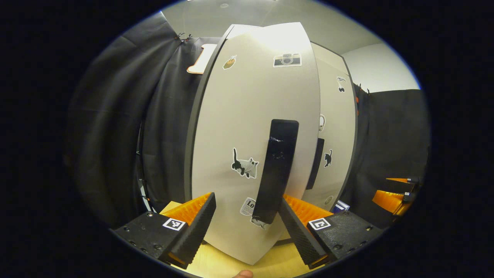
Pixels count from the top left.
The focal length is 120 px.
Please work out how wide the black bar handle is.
about 1.0 inches

